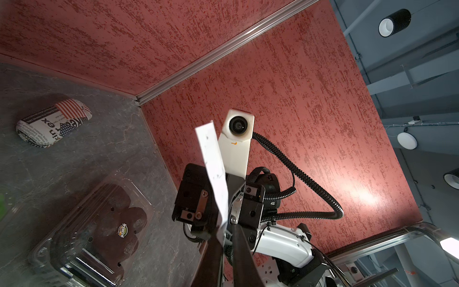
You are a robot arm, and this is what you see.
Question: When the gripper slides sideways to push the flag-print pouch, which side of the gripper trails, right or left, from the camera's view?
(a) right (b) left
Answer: (a) right

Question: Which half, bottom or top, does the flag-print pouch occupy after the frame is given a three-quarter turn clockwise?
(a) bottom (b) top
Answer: (a) bottom

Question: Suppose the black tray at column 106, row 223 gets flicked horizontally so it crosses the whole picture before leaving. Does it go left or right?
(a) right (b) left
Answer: (a) right

